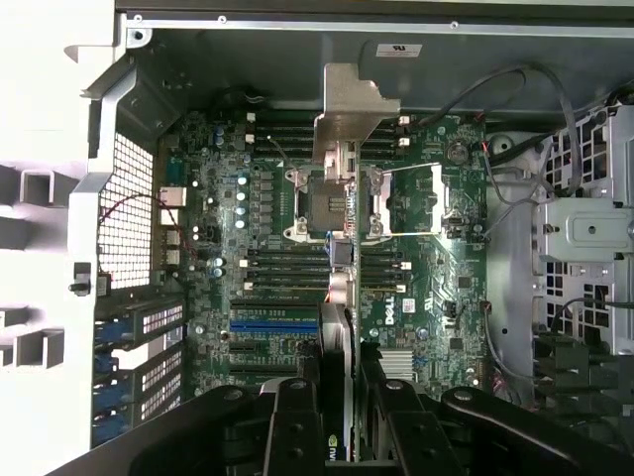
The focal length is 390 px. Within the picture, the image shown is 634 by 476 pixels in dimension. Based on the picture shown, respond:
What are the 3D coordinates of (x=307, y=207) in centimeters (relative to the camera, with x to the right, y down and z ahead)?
(-0.8, -3.3, 37.2)

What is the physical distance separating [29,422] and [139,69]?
359 mm

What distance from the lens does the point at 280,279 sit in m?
0.37

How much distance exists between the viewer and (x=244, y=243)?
0.37 m

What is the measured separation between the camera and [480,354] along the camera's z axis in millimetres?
368

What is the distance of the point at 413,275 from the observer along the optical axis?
1.214 ft

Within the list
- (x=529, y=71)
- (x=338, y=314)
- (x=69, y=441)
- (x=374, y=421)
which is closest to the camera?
(x=374, y=421)

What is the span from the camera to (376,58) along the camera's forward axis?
28.2 cm

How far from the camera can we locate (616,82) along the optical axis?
1.021ft

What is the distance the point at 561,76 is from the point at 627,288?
170 mm

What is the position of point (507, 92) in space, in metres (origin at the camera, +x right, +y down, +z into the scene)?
(0.164, -0.128, 0.330)

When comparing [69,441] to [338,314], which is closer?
[338,314]

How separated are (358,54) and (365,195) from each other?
0.13 m

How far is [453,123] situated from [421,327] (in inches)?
7.86

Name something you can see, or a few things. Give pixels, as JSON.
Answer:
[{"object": "gpu", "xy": [338, 297]}]

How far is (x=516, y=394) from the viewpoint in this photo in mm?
366

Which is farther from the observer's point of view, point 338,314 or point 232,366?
point 232,366

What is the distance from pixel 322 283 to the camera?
368 mm
